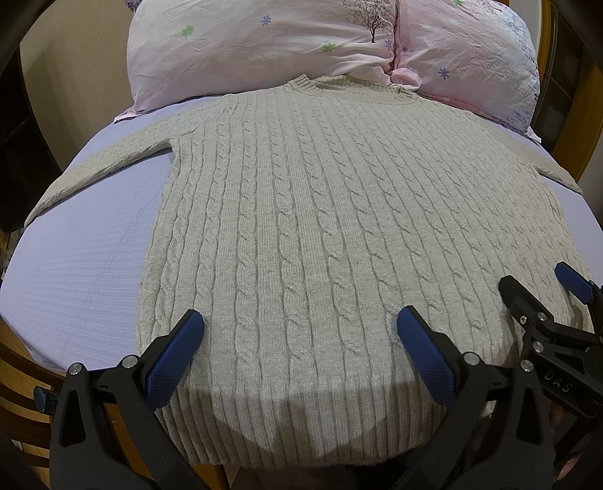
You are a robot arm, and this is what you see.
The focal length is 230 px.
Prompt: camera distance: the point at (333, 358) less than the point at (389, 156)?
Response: Yes

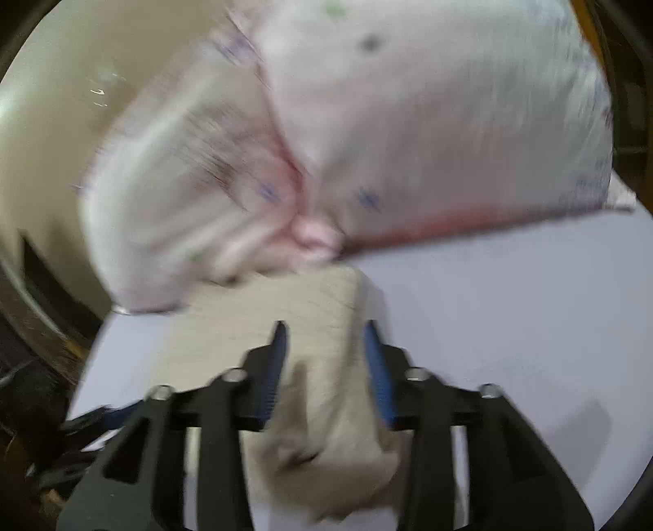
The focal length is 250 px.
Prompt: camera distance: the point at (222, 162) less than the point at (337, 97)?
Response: No

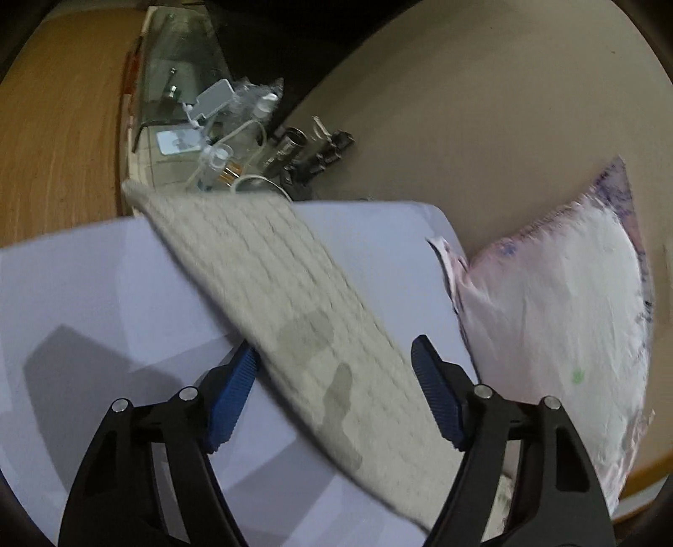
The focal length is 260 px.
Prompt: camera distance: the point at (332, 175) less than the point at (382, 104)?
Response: No

